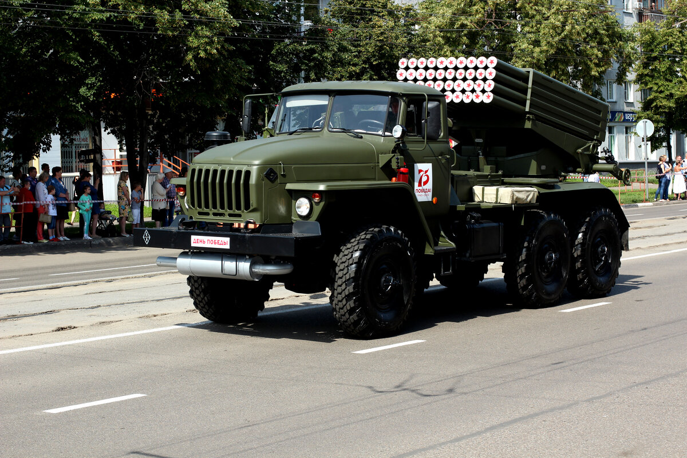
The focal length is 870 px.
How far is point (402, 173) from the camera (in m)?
9.945
